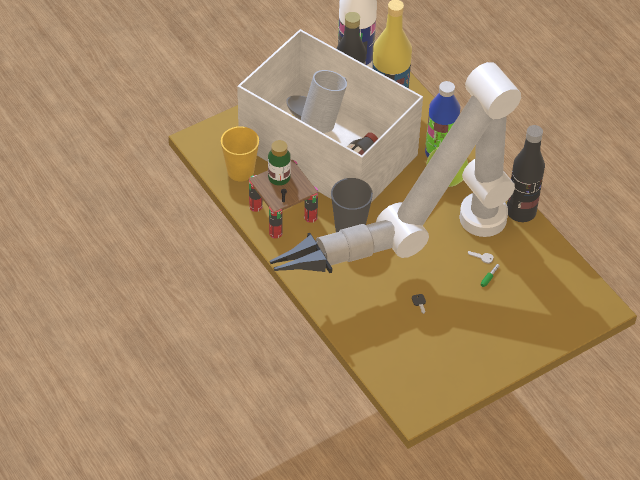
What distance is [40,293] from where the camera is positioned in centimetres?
432.9

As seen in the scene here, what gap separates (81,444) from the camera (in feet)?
13.32

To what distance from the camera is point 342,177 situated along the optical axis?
3.40 metres

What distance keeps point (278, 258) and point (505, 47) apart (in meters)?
1.89

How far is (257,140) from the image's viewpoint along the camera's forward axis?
3.44 metres

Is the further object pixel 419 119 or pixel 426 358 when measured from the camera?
pixel 419 119

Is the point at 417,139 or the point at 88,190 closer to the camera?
the point at 417,139

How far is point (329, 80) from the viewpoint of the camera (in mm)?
3445

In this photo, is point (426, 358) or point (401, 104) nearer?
point (426, 358)

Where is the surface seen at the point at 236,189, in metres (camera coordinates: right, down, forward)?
(-0.165, -0.100, 3.482)

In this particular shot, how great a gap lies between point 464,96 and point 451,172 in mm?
1613

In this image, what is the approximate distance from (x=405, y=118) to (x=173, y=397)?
1.09 meters

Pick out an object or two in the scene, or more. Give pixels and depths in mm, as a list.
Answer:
- bottle (441, 116): 3433 mm
- cup (240, 152): 3507 mm

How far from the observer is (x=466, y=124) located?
3152 mm

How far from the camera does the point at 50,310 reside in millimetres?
4298

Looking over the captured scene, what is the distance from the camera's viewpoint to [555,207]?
4535 mm

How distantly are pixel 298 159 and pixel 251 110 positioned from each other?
133 mm

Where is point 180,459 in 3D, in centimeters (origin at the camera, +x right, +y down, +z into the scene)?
(-31.9, 50.2, 404.0)
